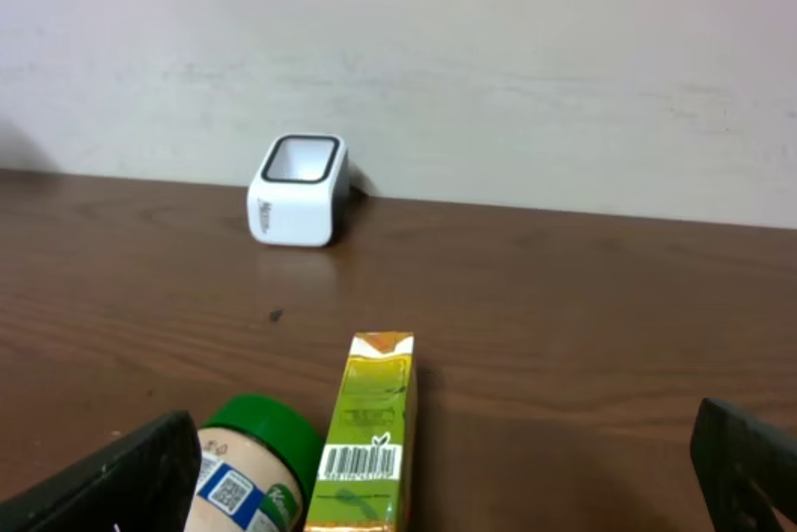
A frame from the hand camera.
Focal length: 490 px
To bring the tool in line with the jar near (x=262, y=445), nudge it left.
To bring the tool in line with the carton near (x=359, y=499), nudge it left.
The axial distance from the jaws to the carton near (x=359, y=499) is 7 centimetres.
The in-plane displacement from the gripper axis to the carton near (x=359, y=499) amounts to 3 centimetres to the left and 10 centimetres down.
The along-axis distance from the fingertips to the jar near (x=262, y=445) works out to 10 centimetres.
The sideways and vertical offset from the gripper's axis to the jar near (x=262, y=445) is 8 centimetres to the left and 9 centimetres down.
